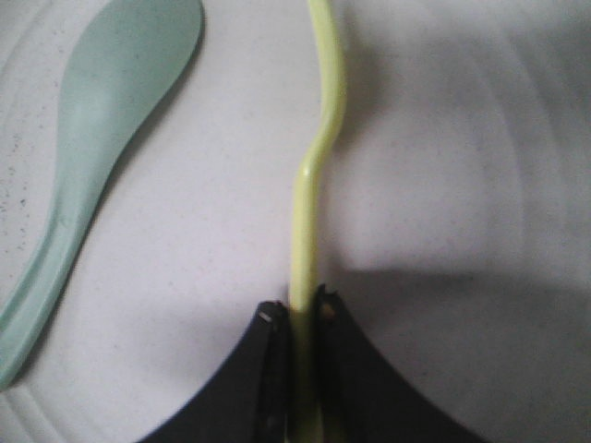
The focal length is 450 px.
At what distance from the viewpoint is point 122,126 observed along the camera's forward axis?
14.1 cm

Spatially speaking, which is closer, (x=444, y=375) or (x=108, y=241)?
(x=444, y=375)

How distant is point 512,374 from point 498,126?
0.06m

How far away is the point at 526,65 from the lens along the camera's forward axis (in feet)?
0.39

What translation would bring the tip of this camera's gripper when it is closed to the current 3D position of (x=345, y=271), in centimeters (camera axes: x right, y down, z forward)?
(1.2, -1.5, 1.3)

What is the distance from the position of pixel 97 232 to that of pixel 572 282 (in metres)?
0.14

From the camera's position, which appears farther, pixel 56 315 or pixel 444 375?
pixel 56 315

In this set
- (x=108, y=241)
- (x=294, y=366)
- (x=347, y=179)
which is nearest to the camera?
(x=294, y=366)

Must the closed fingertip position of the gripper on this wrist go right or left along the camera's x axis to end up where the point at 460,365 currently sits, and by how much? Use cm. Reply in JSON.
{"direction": "right", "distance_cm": 4.1}

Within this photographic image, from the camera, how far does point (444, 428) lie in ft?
0.21

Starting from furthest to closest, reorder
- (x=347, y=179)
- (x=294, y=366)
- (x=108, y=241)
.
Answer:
(x=108, y=241)
(x=347, y=179)
(x=294, y=366)

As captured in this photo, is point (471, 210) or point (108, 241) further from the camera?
point (108, 241)

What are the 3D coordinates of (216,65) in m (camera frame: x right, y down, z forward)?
(-0.024, -0.045, 0.143)

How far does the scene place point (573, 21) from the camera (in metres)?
0.12

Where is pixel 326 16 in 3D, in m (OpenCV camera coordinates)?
(0.010, -0.055, 0.128)

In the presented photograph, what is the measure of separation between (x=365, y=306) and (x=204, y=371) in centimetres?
5.5

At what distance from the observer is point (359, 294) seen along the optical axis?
128 mm

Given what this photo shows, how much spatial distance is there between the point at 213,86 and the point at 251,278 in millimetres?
61

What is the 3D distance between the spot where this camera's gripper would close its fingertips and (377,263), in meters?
0.03

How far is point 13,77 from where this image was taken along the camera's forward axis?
15.6cm

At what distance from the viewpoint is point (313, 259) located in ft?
0.41

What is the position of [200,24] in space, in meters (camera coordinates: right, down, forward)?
(-0.028, -0.057, 0.141)

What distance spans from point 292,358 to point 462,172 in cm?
6.6

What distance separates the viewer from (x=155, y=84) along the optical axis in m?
0.14

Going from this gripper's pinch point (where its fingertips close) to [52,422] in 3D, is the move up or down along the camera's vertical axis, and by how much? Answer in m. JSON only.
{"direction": "down", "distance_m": 0.038}

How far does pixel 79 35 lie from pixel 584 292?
0.545 feet

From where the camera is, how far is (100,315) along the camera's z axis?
0.498 ft
